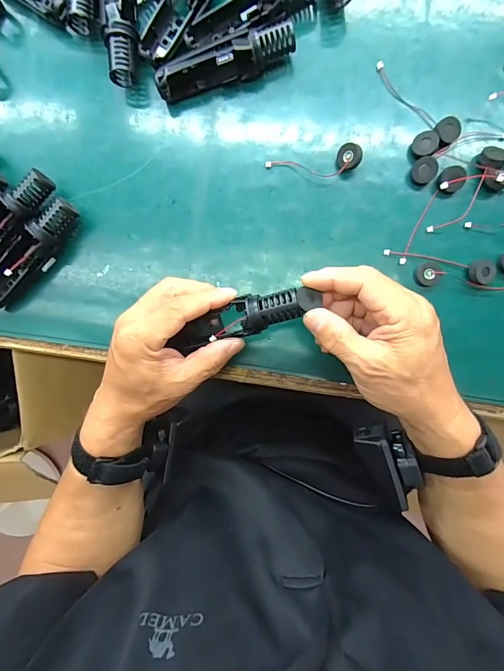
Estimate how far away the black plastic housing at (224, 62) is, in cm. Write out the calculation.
Opposite edges: (158, 91), (295, 38)
Actual size ≈ 12.7 cm
Apparent size = √((295 - 158)² + (91 - 38)²) = 147 px
Focal length ≈ 350 px
Distance from the camera = focal length · actual size / apparent size = 350 · 12.7 / 147 = 30.2 cm
